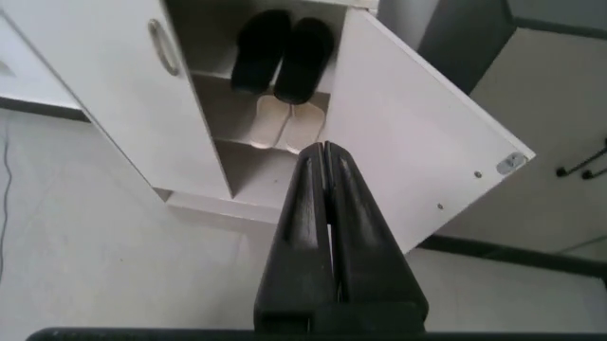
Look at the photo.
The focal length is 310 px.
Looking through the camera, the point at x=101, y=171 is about 1239 mm away.
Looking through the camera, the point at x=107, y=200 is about 1178 mm away.
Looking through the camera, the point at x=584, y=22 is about 444 mm away.
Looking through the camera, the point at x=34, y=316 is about 985 mm away.
